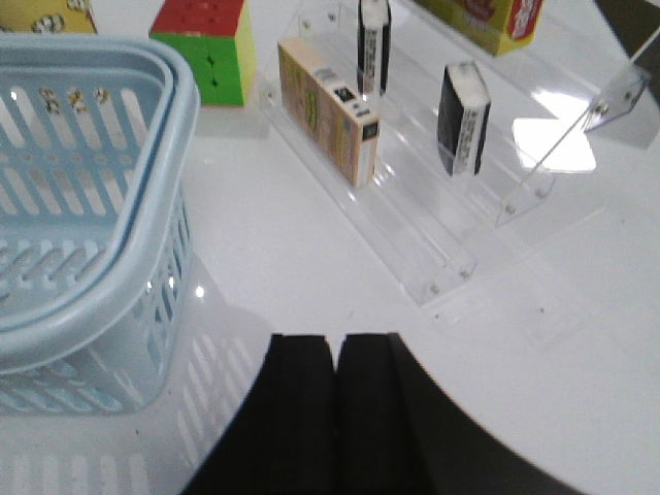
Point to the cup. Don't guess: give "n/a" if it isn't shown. n/a
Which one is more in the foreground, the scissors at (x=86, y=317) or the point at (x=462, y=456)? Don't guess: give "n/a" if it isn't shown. n/a
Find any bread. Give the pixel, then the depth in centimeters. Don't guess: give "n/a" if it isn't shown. n/a
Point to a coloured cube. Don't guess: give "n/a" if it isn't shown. (x=207, y=46)
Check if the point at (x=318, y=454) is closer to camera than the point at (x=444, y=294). yes
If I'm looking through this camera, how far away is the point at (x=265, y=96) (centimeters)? 58.5 centimetres
